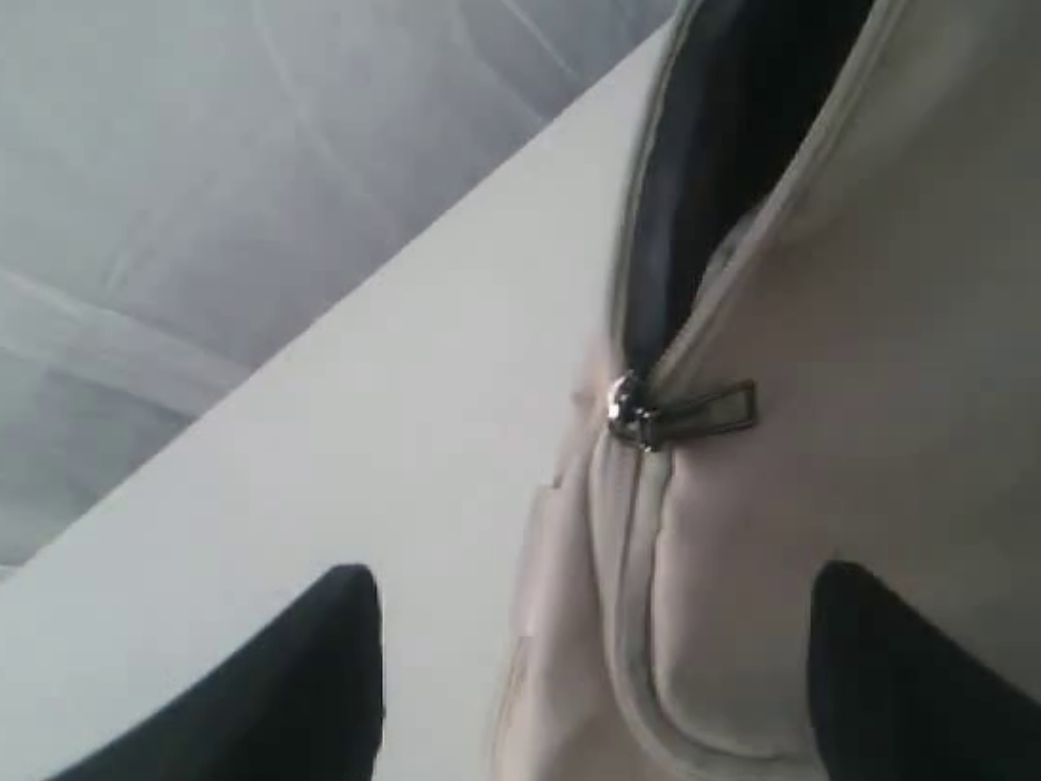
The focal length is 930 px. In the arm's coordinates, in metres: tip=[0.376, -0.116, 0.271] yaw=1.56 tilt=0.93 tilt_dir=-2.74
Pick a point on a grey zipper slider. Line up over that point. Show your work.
Grey zipper slider: at (646, 423)
Spot straight below the gripper: (938, 778)
Error right in the picture ≈ -0.020 m
Error up in the picture ≈ 0.058 m
Picture right, in the arm's axes = (cos(yaw), sin(yaw)) = (cos(1.56), sin(1.56)) = (0.011, 1.000)
Picture up, in the arm's axes = (-sin(yaw), cos(yaw)) = (-1.000, 0.011)
Move = error right × picture right + error up × picture up = -0.020 × (0.011, 1.000) + 0.058 × (-1.000, 0.011) = (-0.058, -0.019) m
New position = tip + move = (0.376, -0.116) + (-0.058, -0.019) = (0.318, -0.135) m
Distance to move = √((-0.058)² + (-0.019)²) = 0.061 m
Lined up already (within 0.02 m)? 0.061 ≥ 0.02, so no
